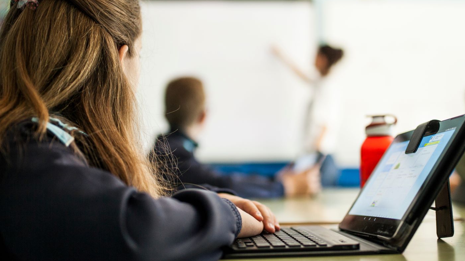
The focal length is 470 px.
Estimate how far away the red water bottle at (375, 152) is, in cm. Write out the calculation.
Opposite edges: (376, 114), (362, 187)
Physical size ≈ 16.9 cm
Size in pixels = √((376 − 362)² + (187 − 114)²) = 74 px
Depth = focal length × physical size / size in pixels = 470 × 16.9 / 74 = 107.3 cm
